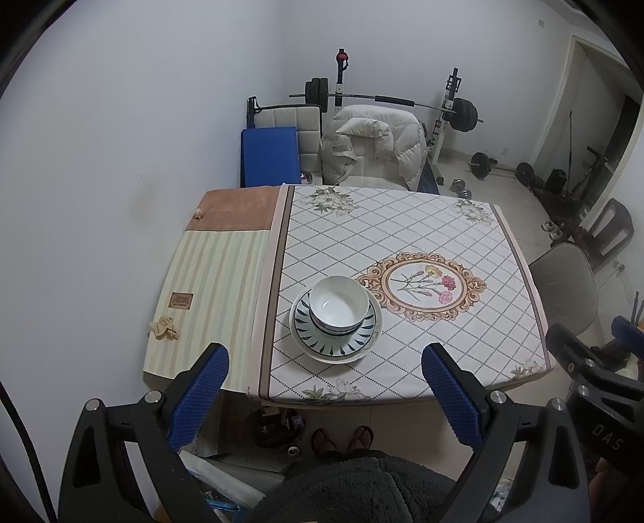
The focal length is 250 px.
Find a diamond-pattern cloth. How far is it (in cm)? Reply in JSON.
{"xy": [493, 340], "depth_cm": 53.3}
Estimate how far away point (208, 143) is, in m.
0.776
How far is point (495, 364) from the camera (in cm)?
49.7
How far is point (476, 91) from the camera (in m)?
1.573
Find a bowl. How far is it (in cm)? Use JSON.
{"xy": [338, 302], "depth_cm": 48.8}
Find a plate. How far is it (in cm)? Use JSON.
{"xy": [300, 324], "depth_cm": 53.5}
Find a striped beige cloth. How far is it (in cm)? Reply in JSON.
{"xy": [217, 267], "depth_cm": 66.1}
